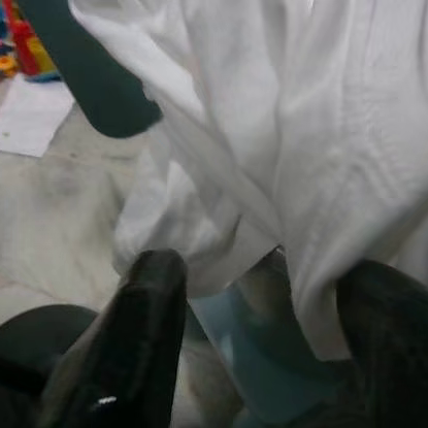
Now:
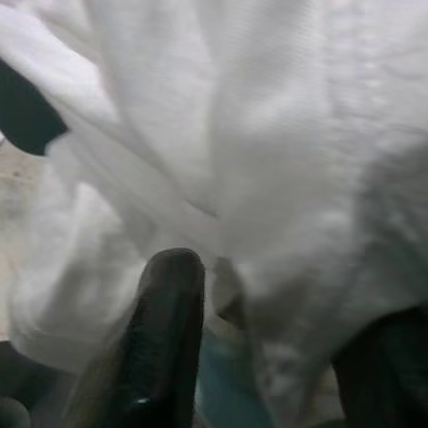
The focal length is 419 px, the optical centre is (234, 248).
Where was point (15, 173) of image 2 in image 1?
[72, 154]
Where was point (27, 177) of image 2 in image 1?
[82, 159]
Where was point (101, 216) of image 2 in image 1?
[185, 182]
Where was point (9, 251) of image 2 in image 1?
[64, 224]
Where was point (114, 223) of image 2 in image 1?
[191, 191]
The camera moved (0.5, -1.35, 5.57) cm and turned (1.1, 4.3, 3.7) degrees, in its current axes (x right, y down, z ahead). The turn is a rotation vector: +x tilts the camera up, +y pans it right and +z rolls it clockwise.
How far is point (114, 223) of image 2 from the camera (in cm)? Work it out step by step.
In image 1: (191, 191)
Lens distortion: small
Corrected for the turn = (191, 191) rotated by (-1.1, -4.3, -3.7) degrees = (156, 203)
Parallax in x = 156 - 114 = 42 px
Pixels from centre = 156 - 234 = -78 px
Depth = (focal length * move right - pixels from centre * move ahead) / parallax = (419 * 0.5 - (-78) * 5.57) / 42 = (209.5 - (-434.46)) / 42 = 643.96 / 42 = 15.3 cm
